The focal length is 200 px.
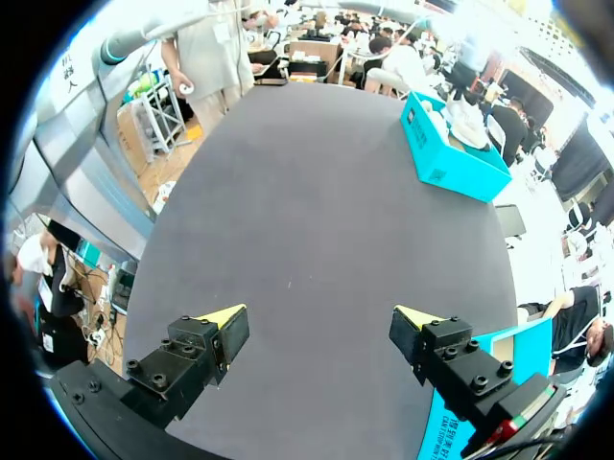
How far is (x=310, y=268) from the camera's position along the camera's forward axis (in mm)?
357

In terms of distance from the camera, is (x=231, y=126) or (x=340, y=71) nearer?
(x=231, y=126)

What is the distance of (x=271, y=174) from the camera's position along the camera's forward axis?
1.473 ft

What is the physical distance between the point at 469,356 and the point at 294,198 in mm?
409

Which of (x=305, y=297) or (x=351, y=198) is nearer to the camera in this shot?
(x=305, y=297)

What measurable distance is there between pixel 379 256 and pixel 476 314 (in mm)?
283

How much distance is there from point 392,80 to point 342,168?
2113mm

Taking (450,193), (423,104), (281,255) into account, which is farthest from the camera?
(423,104)

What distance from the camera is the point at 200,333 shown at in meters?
0.063

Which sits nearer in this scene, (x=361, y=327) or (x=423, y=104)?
(x=361, y=327)

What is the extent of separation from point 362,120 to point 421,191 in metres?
0.336

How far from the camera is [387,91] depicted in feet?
6.504

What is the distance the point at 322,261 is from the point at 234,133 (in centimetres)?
47.3

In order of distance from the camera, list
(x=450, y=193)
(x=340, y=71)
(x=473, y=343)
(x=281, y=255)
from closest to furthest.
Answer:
(x=473, y=343) → (x=281, y=255) → (x=450, y=193) → (x=340, y=71)

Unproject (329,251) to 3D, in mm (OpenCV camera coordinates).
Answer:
(16, 29, 376)

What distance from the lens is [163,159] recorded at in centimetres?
146.2

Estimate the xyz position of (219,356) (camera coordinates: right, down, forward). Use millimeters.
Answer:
(-46, 55, 71)

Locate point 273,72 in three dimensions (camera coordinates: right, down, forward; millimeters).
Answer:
(-437, -1513, 1375)

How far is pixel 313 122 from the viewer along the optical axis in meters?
0.572

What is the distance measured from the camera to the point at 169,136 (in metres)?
1.442

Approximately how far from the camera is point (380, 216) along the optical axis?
42.5 centimetres

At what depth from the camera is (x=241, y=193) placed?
1.373ft

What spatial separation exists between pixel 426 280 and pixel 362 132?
471mm
